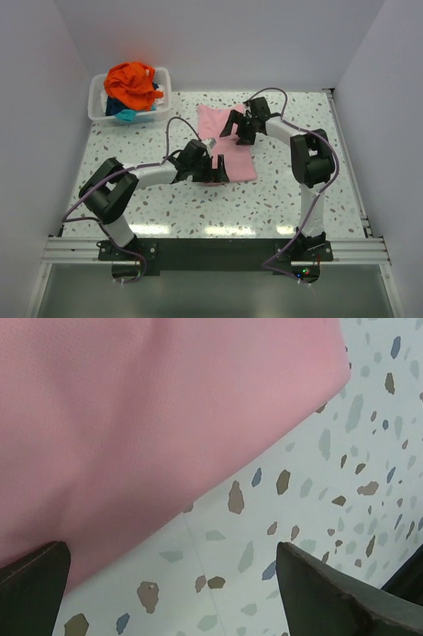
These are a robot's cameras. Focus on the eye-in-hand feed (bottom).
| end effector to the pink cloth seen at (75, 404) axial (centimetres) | 3 |
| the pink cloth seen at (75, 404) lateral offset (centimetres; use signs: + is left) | 4 |
